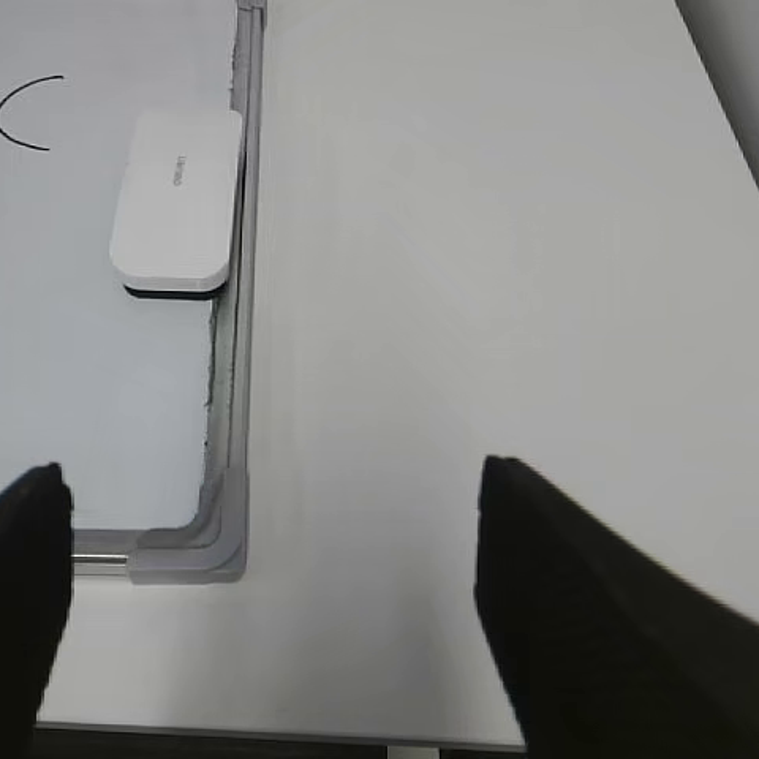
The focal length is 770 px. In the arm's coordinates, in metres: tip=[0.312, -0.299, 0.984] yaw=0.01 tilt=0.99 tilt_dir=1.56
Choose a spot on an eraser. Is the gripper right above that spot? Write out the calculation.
Eraser: pixel (177, 196)
Spot straight below the gripper: (246, 704)
Error right in the image ≈ -0.037 m
Error up in the image ≈ 0.236 m
Image right, in the arm's axes = (cos(yaw), sin(yaw)) = (cos(0.01), sin(0.01)) = (1.000, 0.010)
Image up, in the arm's axes = (-sin(yaw), cos(yaw)) = (-0.010, 1.000)
Move = error right × image right + error up × image up = -0.037 × (1.000, 0.010) + 0.236 × (-0.010, 1.000) = (-0.039, 0.236) m
Target = tip + move = (0.312, -0.299) + (-0.039, 0.236) = (0.273, -0.063) m
Distance to move = √((-0.039)² + 0.236²) = 0.239 m
Lined up (within 0.02 m)? 0.239 ≥ 0.02, so no
